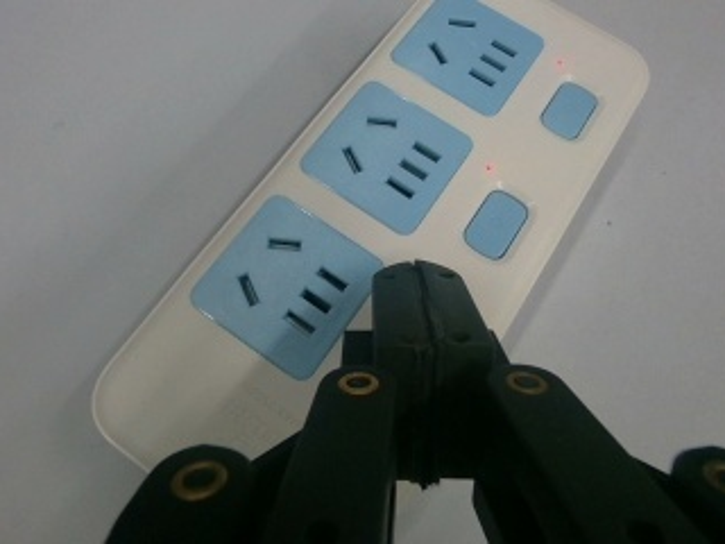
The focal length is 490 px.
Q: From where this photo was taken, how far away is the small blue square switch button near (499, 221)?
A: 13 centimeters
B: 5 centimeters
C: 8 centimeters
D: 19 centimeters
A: A
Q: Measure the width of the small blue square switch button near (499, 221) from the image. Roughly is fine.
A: 1 centimeter
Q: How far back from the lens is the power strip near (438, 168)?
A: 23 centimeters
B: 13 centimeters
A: B
